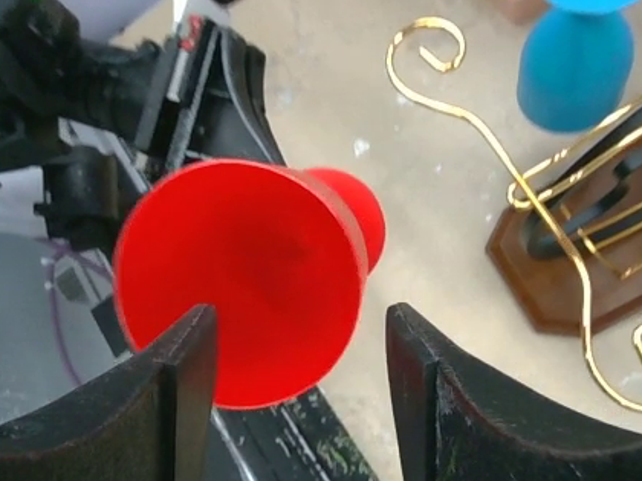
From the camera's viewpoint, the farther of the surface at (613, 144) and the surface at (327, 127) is the surface at (327, 127).
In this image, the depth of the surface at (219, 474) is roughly 0.577 m.
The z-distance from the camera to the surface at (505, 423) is 0.075 m.
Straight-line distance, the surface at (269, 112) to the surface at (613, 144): 0.430 m.
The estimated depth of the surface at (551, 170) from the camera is 0.333 m.
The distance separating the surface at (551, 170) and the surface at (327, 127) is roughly 0.353 m.
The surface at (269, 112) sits 0.679 m from the camera.
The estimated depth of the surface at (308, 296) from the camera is 0.218 m.
